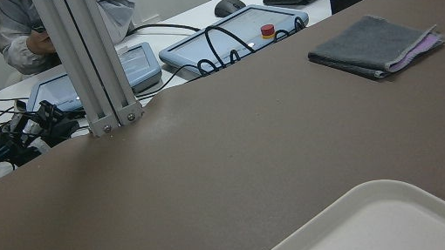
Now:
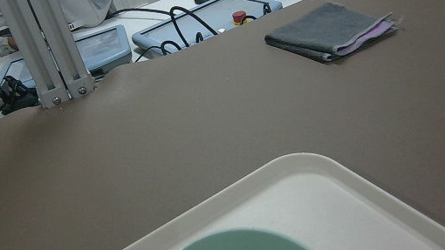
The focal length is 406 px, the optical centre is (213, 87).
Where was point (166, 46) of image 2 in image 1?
[202, 65]
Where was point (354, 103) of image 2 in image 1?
[419, 123]
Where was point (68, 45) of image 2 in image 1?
[116, 70]
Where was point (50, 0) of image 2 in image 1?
[99, 30]
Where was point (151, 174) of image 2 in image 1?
[222, 205]
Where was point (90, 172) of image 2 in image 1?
[158, 204]
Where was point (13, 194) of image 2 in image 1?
[83, 229]
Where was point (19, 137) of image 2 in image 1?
[75, 167]
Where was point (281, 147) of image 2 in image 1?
[353, 172]
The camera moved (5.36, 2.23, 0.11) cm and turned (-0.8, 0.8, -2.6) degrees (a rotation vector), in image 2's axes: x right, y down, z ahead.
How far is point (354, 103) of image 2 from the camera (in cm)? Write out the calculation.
In image 1: (419, 123)
Lens distortion: small
Corrected for the turn = (419, 123) rotated by (0.8, -0.8, 2.6) degrees = (410, 126)
Parallax in x = 410 − 354 = 56 px
Pixels from centre = 410 − 213 = 197 px
Depth = (focal length × move right − pixels from centre × move ahead) ÷ parallax = (406 × 5.36 − 197 × 0.11) ÷ 56 = (2176.16 − 21.67) ÷ 56 = 2154.49 ÷ 56 = 38.5 cm
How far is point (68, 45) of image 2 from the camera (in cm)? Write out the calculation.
In image 1: (116, 70)
Lens distortion: small
Corrected for the turn = (116, 70) rotated by (0.8, -0.8, 2.6) degrees = (111, 60)
Parallax in x = 111 − 68 = 43 px
Pixels from centre = 111 − 213 = -102 px
Depth = (focal length × move right − pixels from centre × move ahead) ÷ parallax = (406 × 5.36 − (-102) × 0.11) ÷ 43 = (2176.16 − (-11.22)) ÷ 43 = 2187.38 ÷ 43 = 50.9 cm
